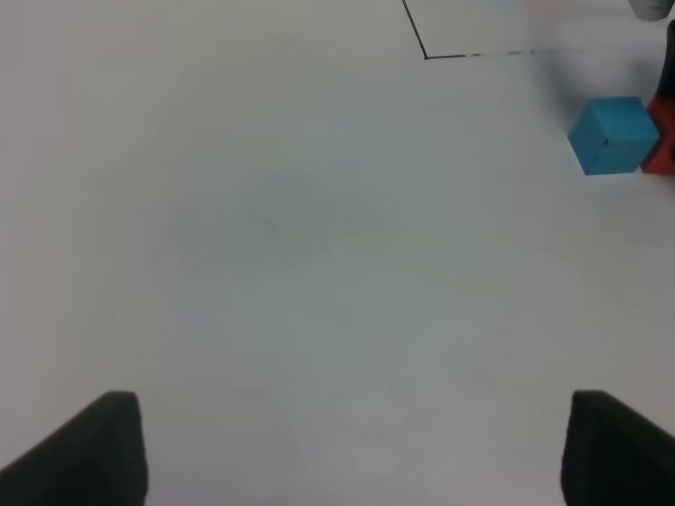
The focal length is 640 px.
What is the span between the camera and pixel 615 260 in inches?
15.36

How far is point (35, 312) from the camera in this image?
342mm

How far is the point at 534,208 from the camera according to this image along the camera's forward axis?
410mm

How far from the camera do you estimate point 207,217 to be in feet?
1.270

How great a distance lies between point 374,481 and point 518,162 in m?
0.236

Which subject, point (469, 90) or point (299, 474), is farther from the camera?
point (469, 90)

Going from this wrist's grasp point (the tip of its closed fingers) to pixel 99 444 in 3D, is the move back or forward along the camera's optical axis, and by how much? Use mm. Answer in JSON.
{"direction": "back", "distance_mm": 24}

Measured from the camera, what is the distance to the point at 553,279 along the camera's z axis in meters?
0.379

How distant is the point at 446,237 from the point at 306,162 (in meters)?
0.104

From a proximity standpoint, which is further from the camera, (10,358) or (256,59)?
(256,59)

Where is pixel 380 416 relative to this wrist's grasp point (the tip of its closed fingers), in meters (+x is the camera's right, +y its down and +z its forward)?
(0.015, 0.050, 0.198)

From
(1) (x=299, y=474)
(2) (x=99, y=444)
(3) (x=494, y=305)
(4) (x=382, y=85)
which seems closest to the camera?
(2) (x=99, y=444)

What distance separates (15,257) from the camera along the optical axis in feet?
1.182

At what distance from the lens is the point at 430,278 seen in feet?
1.224

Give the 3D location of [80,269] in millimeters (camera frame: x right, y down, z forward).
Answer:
(-146, 7, 359)

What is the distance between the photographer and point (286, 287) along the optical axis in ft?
1.189

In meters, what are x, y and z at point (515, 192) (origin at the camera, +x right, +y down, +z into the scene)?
(0.112, -0.042, 0.417)

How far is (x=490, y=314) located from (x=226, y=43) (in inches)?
11.13

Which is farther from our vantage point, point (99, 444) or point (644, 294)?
point (644, 294)

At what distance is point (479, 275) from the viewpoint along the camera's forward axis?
0.377 metres

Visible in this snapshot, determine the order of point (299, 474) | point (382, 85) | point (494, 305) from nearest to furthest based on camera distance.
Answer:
point (299, 474) → point (494, 305) → point (382, 85)

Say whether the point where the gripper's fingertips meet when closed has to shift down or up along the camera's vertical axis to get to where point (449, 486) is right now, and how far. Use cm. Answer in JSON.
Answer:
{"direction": "down", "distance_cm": 7.8}

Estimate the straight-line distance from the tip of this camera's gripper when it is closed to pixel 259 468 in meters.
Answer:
0.198

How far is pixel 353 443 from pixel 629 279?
19.5cm

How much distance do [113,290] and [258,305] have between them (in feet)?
0.262

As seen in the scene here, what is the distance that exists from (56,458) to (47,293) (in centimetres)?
28.3

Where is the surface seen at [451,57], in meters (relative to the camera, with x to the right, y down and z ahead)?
(0.083, -0.152, 0.489)
